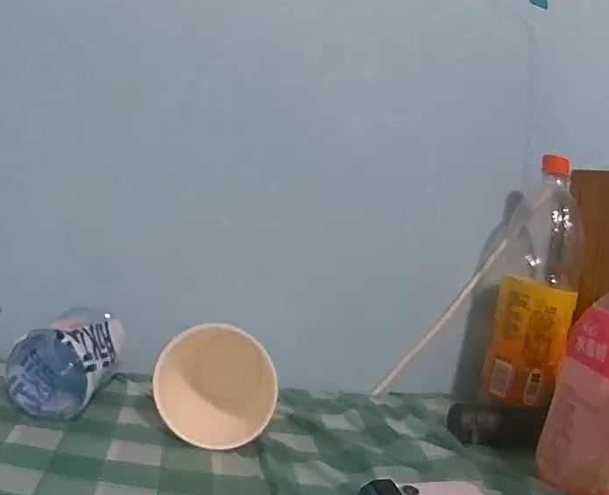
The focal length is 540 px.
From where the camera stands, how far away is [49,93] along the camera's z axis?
445 millimetres

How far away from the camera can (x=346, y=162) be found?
1.710 feet

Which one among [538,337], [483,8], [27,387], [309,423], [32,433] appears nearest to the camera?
[32,433]

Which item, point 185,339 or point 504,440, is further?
point 504,440

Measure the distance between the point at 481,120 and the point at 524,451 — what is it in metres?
0.328

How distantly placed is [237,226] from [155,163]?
3.70 inches

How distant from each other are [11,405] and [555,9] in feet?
2.343

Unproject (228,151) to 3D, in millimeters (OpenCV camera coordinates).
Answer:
(-66, -88, 492)

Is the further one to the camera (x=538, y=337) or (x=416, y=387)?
(x=416, y=387)

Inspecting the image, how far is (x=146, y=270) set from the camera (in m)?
0.482

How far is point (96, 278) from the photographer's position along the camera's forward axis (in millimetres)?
470

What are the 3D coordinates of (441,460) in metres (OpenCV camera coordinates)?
(0.114, 0.159, 0.397)

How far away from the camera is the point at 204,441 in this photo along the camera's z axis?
361 mm

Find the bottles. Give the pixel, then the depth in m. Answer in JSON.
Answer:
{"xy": [524, 309], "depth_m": 0.497}

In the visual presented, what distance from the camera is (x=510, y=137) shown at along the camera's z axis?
0.566 m

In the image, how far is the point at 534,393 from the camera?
49.2cm

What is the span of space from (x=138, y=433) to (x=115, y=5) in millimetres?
380

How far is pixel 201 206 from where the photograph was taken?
490mm
